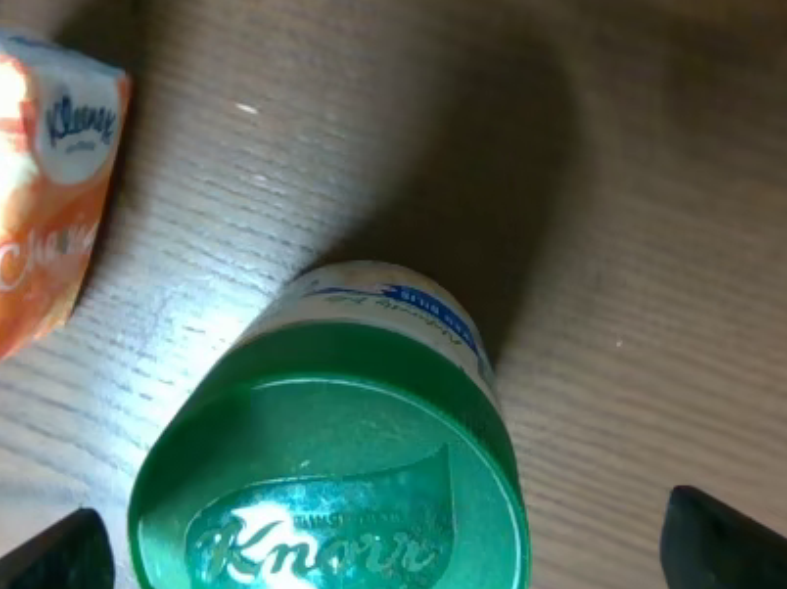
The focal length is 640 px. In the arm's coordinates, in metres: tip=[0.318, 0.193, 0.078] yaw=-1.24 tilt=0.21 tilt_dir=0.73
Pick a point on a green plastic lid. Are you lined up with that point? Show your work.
Green plastic lid: at (329, 527)
Where the gripper would land: (371, 535)
Gap right in the picture ≈ -0.007 m
Gap up in the picture ≈ 0.001 m
Picture right, in the arm's axes = (cos(yaw), sin(yaw)) = (cos(-1.24), sin(-1.24)) = (0.325, -0.946)
Picture up, in the arm's axes = (-sin(yaw), cos(yaw)) = (0.946, 0.325)
Move = gap right × picture right + gap up × picture up = -0.007 × (0.325, -0.946) + 0.001 × (0.946, 0.325) = (-0.001, 0.007) m
Target = tip + move = (0.318, 0.193) + (-0.001, 0.007) = (0.317, 0.200) m
Distance to move = √((-0.001)² + 0.007²) = 0.007 m
Lined up (within 0.02 m)? 0.007 < 0.02, so yes
